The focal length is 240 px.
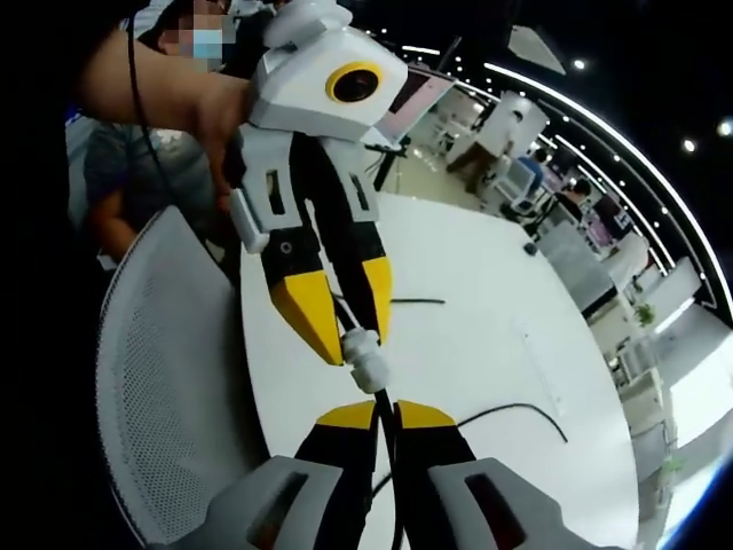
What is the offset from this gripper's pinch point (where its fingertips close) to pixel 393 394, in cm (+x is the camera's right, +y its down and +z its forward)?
(1.8, 9.4, 19.5)

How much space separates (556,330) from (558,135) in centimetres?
611.4

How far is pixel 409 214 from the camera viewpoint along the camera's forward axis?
0.644 m

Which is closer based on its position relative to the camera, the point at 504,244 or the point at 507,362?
the point at 507,362

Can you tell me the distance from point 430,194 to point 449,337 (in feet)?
8.556

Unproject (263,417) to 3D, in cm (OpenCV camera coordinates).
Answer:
(-13.6, 15.9, 23.6)

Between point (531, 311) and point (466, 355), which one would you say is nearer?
point (466, 355)

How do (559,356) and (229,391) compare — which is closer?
(229,391)

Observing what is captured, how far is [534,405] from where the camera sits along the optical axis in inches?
15.63

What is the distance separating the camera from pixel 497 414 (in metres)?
0.356

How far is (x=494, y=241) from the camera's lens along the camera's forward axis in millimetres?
782

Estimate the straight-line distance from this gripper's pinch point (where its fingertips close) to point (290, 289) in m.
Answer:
0.077

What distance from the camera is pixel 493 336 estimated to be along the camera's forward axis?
47.7 centimetres

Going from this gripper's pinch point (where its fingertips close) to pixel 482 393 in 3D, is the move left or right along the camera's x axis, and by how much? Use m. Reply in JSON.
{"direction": "right", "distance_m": 0.184}

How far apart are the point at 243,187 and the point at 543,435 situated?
0.613 metres

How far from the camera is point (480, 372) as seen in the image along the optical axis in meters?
0.402

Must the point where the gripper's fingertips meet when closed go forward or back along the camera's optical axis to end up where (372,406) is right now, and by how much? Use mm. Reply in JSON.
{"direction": "back", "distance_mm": 28}

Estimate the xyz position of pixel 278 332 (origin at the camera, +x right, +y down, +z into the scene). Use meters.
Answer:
(-0.137, 0.066, 0.313)

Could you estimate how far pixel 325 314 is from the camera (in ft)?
0.356

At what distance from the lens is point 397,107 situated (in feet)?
1.721

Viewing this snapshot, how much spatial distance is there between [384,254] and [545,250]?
121.6 centimetres

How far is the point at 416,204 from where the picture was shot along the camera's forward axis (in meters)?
0.702

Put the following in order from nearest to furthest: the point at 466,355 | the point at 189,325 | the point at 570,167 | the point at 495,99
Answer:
the point at 189,325 → the point at 466,355 → the point at 570,167 → the point at 495,99

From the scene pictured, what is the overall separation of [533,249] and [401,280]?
0.754 m

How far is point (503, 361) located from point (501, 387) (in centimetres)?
6.3

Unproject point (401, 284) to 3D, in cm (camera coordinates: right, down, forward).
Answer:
(4.6, -0.1, 46.4)

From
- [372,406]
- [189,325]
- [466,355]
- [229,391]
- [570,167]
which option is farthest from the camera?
[570,167]
